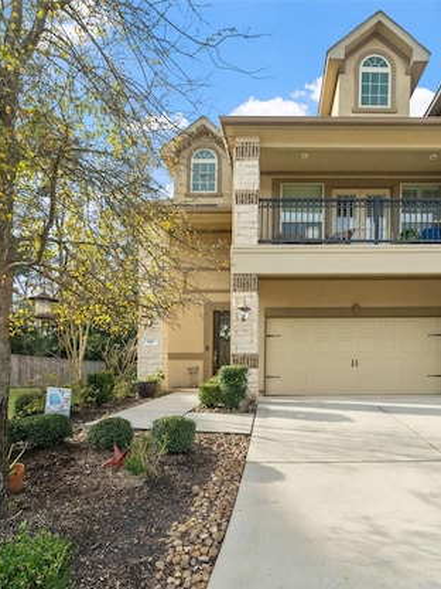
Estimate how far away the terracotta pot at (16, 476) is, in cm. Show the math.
Endpoints: (17, 462), (15, 493)
Physical size ~ 31.9 cm
Size in pixels = sqrt((17 - 15)**2 + (493 - 462)**2) = 31 px
Focal length ~ 420 px
Depth = focal length * physical size / size in pixels = 420 * 31.9 / 31 = 432.2 cm
